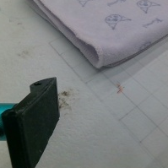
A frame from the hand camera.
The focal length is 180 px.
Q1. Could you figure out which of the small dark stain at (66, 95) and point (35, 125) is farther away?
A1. The small dark stain at (66, 95)

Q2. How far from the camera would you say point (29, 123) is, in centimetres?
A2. ~7.4 cm

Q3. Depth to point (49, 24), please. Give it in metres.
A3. ~0.232 m

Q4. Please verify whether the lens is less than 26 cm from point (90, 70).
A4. Yes

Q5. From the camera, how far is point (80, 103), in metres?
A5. ~0.163 m

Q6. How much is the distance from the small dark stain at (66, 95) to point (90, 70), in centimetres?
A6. ~3.6 cm

